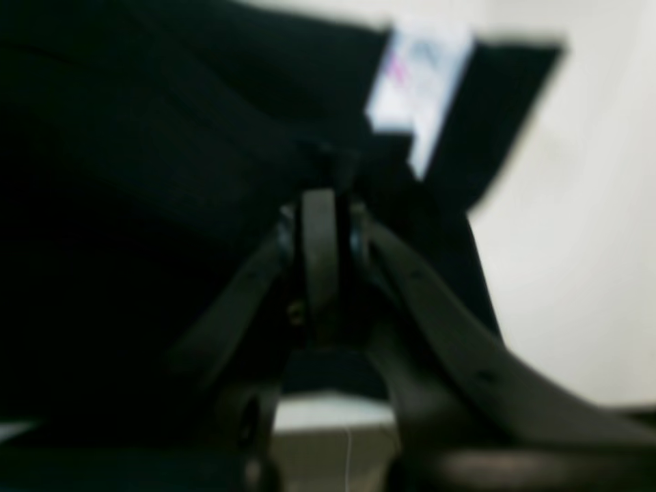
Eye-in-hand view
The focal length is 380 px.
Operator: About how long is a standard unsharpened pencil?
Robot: About 19 centimetres
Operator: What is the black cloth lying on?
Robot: A pale, whitish surface
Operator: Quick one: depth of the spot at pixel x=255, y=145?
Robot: 16.4 cm
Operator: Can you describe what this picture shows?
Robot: A blurry close-up shows dark gripper fingers in front of a piece of black cloth with a white patch, lying on a pale surface.
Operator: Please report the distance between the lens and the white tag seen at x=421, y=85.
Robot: 17.8 cm
